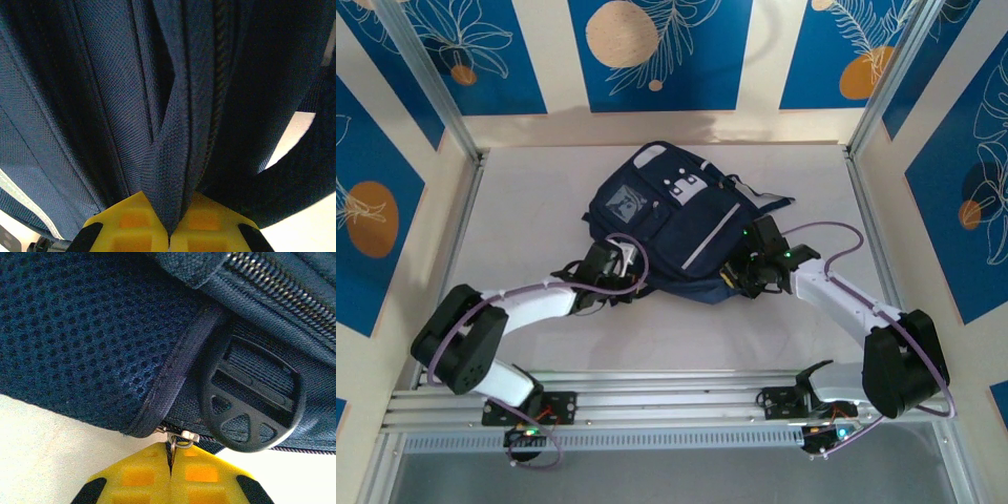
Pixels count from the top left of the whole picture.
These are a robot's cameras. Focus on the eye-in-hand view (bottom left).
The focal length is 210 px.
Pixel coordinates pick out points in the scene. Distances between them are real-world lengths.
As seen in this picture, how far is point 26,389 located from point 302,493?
18.0 centimetres

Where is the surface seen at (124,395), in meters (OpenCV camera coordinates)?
(-0.015, 0.006, 0.069)

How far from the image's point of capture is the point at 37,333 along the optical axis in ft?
0.217

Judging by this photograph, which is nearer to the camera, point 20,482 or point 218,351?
point 218,351

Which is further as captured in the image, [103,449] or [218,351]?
[103,449]

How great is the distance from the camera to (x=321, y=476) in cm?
15.2

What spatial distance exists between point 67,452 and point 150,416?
65 millimetres

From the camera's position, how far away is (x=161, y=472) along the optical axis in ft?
0.220

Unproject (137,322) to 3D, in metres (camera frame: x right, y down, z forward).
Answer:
(-0.011, -0.019, 0.072)

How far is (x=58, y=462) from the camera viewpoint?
107 mm

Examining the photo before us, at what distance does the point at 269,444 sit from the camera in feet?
0.243

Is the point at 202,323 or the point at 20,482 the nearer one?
the point at 202,323

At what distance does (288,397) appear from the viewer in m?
0.085

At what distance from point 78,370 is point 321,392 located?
102 mm

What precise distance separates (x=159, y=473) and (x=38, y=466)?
75mm

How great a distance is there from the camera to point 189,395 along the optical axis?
0.075 metres

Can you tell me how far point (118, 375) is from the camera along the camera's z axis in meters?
0.069

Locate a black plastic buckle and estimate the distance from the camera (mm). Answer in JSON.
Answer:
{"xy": [251, 399], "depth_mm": 78}
